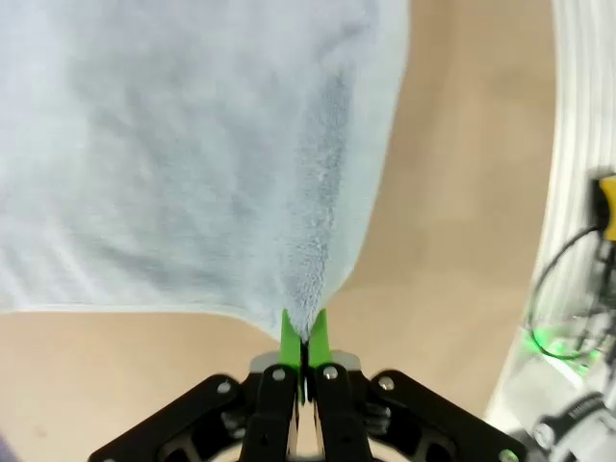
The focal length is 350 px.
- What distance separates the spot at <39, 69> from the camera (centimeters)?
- The camera is 16.3cm from the spot at <39, 69>.
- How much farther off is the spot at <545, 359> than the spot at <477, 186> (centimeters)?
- The spot at <545, 359> is 20.4cm farther back.
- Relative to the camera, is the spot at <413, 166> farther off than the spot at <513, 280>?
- No
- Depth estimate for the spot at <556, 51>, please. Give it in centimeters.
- The camera is 17.8cm from the spot at <556, 51>.
